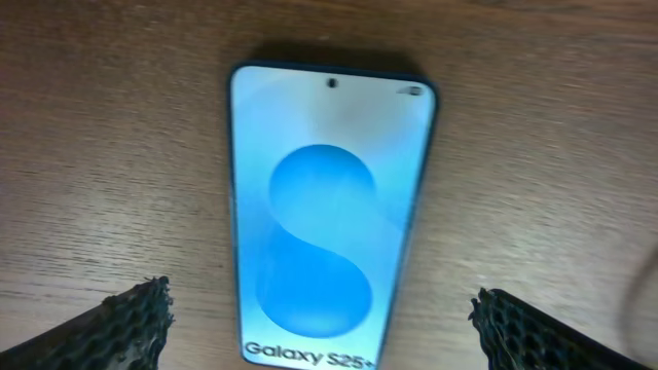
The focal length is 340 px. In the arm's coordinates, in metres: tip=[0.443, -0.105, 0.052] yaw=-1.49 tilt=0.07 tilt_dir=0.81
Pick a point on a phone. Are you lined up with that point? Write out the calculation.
Phone: at (332, 124)
Where the gripper would land: (332, 223)
Error right in the picture ≈ -0.001 m
Error up in the picture ≈ 0.042 m
Picture right, in the arm's axes = (cos(yaw), sin(yaw)) = (cos(-1.49), sin(-1.49)) = (0.081, -0.997)
Picture up, in the arm's axes = (-sin(yaw), cos(yaw)) = (0.997, 0.081)
Move = error right × picture right + error up × picture up = -0.001 × (0.081, -0.997) + 0.042 × (0.997, 0.081) = (0.042, 0.004) m
New position = tip + move = (0.443, -0.105) + (0.042, 0.004) = (0.485, -0.101) m
Distance to move = √(0.042² + 0.004²) = 0.042 m
Lined up (within 0.02 m)? 0.042 ≥ 0.02, so no
